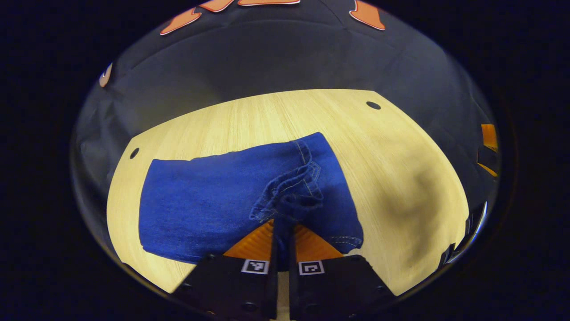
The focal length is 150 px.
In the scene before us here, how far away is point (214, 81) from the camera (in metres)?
0.32

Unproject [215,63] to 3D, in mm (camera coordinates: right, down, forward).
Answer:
(-189, -310, 267)

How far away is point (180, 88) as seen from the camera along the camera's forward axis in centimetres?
28.8

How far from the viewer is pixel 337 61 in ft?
1.04

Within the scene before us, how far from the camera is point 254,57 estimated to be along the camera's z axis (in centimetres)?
28.1

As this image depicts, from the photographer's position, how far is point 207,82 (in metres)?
0.31

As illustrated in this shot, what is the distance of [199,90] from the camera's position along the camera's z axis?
1.065 feet

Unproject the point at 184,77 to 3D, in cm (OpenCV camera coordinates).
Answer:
(-29.3, -28.5, 26.5)

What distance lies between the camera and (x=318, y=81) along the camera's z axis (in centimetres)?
38.5

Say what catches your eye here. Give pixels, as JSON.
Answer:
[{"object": "jeans", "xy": [213, 200]}]

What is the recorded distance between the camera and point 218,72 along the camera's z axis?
0.969ft
